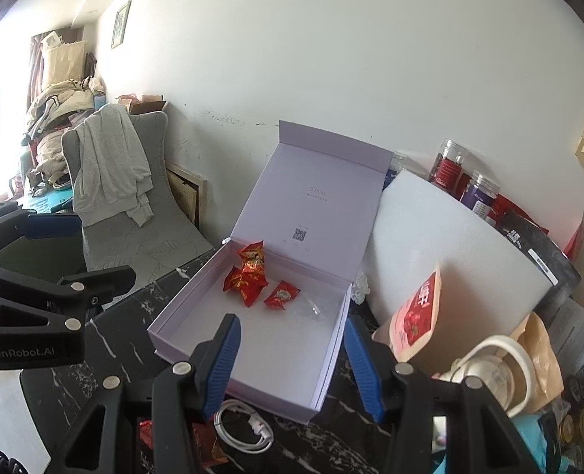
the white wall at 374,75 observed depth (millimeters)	460
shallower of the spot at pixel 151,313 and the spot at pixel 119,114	spot at pixel 151,313
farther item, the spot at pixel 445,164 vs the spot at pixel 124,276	spot at pixel 445,164
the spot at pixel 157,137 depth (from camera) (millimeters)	836
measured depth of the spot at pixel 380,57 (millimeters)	430
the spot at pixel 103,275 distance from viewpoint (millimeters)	105
